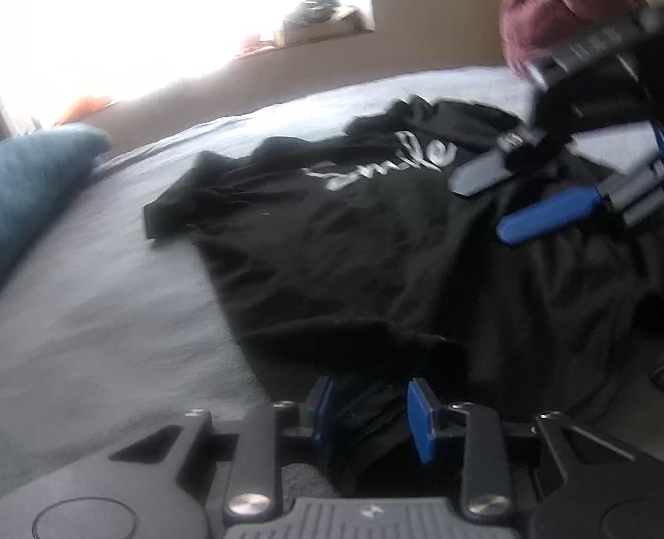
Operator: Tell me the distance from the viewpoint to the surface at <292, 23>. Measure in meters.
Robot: 1.556
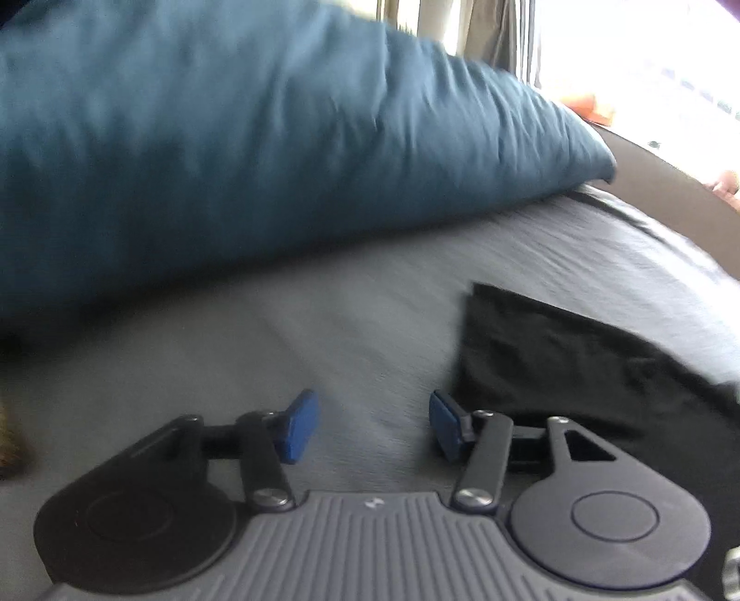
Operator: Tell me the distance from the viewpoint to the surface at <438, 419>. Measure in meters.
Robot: 0.125
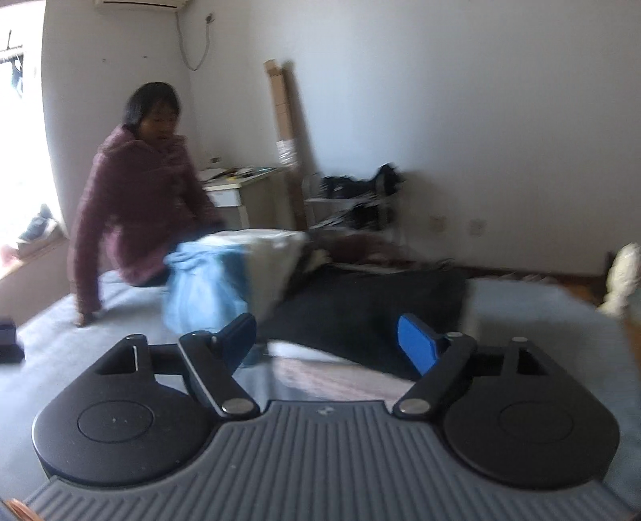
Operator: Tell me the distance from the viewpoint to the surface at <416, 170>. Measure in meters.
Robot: 1.398
